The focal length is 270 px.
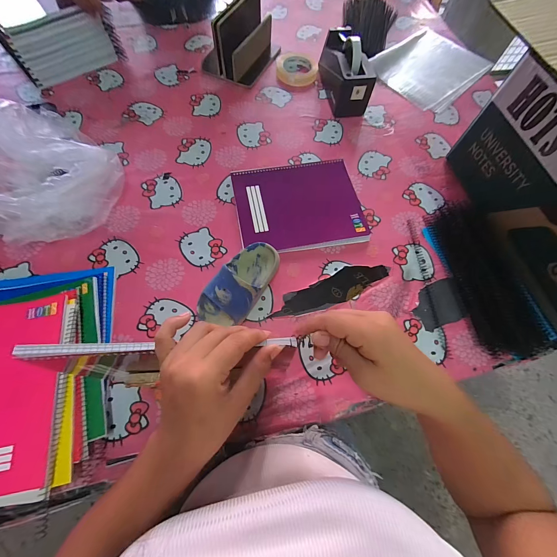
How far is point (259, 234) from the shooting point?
521mm

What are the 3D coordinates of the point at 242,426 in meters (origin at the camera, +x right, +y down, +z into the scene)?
(-0.054, 0.222, 0.408)

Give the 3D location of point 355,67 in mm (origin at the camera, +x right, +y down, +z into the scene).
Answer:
(173, -474, 610)

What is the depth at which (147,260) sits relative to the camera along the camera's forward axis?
506 millimetres

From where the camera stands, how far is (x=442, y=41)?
827mm

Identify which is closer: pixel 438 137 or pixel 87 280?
pixel 87 280

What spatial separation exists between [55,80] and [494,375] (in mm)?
1899

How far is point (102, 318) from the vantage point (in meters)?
0.44

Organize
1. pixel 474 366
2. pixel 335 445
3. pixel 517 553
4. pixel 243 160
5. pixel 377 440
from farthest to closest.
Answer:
pixel 377 440, pixel 243 160, pixel 474 366, pixel 335 445, pixel 517 553

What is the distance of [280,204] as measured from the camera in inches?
21.63

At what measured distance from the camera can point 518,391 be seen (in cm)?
132.6

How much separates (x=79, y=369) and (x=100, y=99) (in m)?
0.64

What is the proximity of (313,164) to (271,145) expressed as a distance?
11.2cm

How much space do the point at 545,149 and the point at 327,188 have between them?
1.157ft

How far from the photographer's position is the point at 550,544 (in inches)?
8.59

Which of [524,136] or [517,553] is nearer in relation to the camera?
[517,553]

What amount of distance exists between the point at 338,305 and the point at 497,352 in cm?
27.1

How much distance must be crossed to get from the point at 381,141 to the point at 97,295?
2.257 feet

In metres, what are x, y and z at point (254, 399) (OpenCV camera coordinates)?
(-0.037, 0.187, 0.421)

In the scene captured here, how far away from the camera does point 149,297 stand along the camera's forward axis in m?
0.47

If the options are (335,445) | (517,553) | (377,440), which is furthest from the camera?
(377,440)

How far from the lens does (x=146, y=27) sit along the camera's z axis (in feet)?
2.60

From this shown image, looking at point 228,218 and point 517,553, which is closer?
point 517,553
